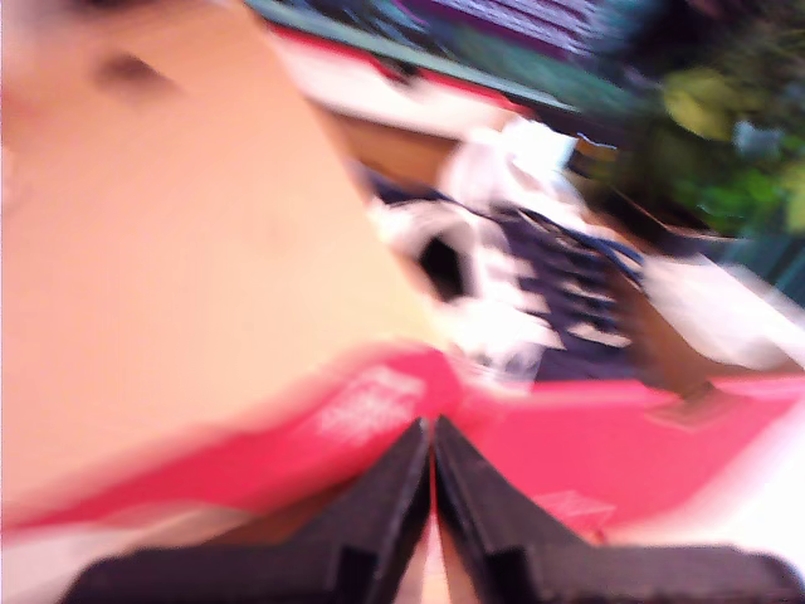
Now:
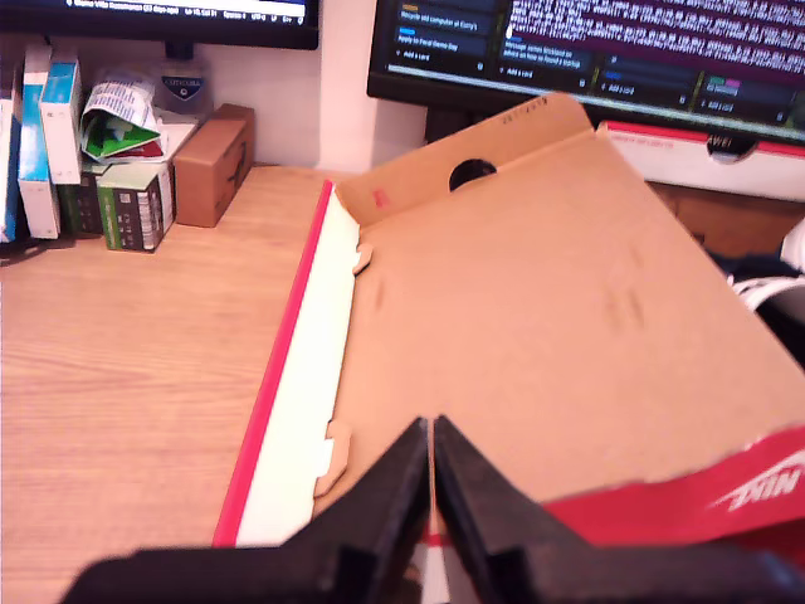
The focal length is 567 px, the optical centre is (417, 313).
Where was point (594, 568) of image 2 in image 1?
on the gripper
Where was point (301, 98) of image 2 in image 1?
out of view
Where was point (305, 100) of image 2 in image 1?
out of view
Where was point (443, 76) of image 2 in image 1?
out of view
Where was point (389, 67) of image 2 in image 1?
out of view
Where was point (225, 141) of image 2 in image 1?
out of view
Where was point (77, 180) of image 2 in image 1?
out of view
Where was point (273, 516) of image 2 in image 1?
out of view
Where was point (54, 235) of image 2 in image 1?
out of view
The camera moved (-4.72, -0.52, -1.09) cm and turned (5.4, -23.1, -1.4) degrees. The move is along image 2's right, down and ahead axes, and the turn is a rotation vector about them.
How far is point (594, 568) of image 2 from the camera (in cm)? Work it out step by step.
Same point in image 1: it moves with the camera, so can't triangulate
Depth by eye ≈ 5.4 cm
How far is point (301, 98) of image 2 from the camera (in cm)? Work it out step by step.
Same point in image 1: out of view, so can't triangulate
Depth by eye ≈ 53.5 cm
